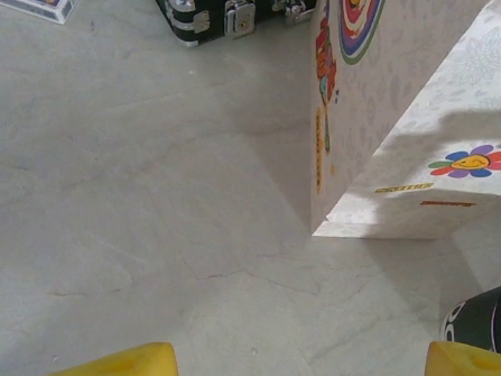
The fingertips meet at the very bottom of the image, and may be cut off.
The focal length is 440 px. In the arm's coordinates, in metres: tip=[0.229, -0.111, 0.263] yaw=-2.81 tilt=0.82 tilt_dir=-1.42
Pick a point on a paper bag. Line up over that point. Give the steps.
Paper bag: at (469, 83)
Where the gripper would land: (235, 361)
Error right in the picture: about 0.064 m
Error up in the picture: about 0.090 m
Picture right, in the arm's axes = (cos(yaw), sin(yaw)) = (cos(-2.81), sin(-2.81)) = (-0.946, -0.326)
Picture up, in the arm's axes = (-sin(yaw), cos(yaw)) = (0.326, -0.946)
Move = error right * picture right + error up * picture up = 0.064 * (-0.946, -0.326) + 0.090 * (0.326, -0.946) = (-0.031, -0.106) m
Goal = tip + move = (0.229, -0.111) + (-0.031, -0.106) = (0.198, -0.217) m
Distance to move = sqrt((-0.031)^2 + (-0.106)^2) = 0.110 m
Already lined up (within 0.02 m)? 0.110 >= 0.02, so no
